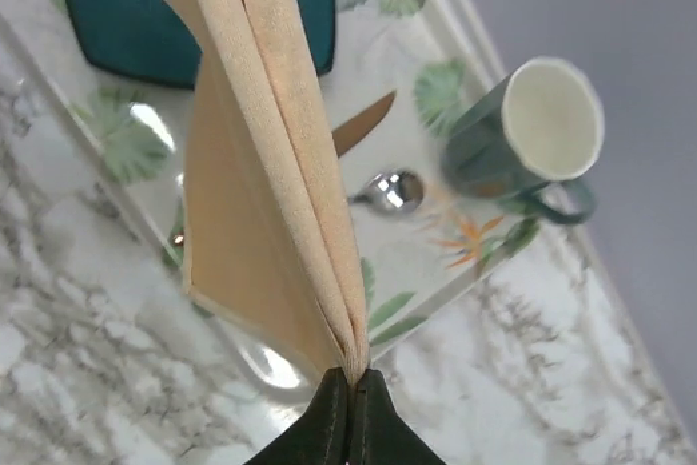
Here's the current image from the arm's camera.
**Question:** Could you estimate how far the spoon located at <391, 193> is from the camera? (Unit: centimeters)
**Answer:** Depth: 40.8cm.

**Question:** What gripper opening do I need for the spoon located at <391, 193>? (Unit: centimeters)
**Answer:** 3.3cm

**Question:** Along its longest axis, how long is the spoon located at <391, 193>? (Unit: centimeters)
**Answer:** My estimate is 5.3cm.

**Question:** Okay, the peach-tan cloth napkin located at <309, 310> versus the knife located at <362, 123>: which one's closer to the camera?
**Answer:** It's the peach-tan cloth napkin.

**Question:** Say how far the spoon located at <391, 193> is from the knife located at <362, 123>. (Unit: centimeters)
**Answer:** 6.8cm

